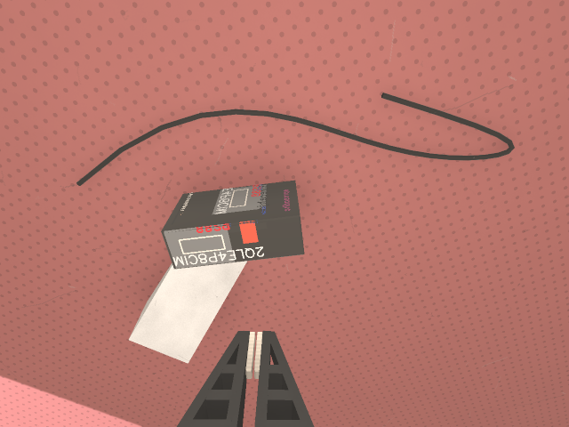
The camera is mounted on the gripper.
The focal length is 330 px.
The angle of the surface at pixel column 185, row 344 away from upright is 65 degrees.
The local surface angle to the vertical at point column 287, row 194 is 0 degrees.
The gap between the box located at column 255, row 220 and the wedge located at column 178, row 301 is 6mm.
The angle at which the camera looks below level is 62 degrees.
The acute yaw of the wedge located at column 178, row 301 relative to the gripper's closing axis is 56 degrees.
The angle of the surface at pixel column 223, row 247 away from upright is 90 degrees.
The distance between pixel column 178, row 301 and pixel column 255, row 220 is 117mm.
